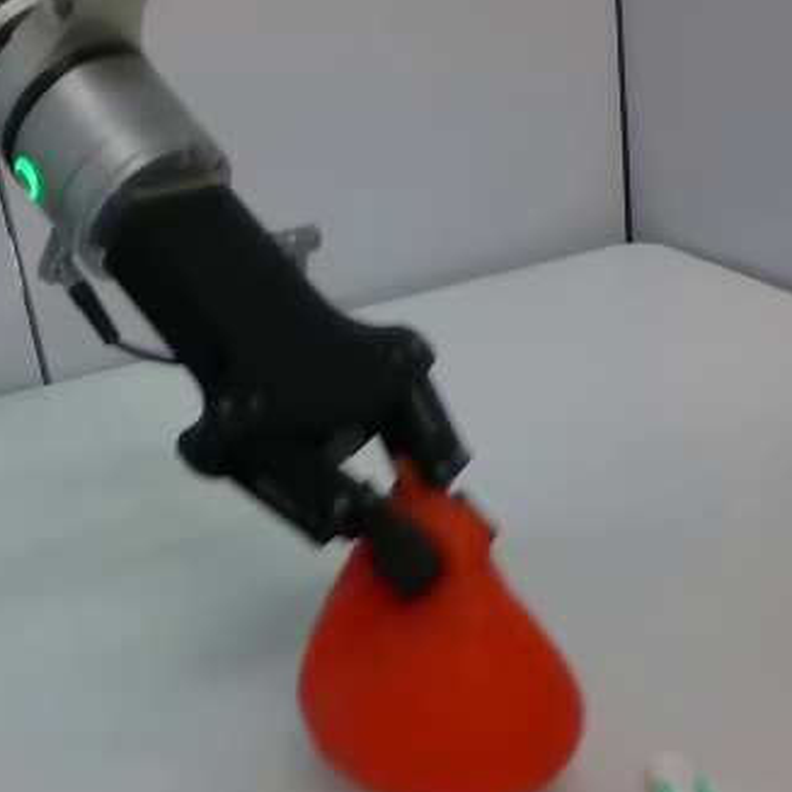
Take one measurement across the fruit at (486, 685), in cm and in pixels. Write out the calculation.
Physical size ≈ 8.4 cm
Endpoints: (329, 596), (580, 738)
Apparent size = √((580 - 329)² + (738 - 596)²) = 288 px
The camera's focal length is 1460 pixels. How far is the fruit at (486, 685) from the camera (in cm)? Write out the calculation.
Distance = focal length × physical size / apparent size = 1460 × 8.4 / 288 = 42.6 cm
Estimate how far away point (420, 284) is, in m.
0.934
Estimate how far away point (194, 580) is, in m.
0.616
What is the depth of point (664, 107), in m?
0.885
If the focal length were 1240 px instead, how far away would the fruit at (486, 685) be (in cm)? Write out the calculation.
Distance = focal length × physical size / apparent size = 1240 × 8.4 / 288 = 36.2 cm
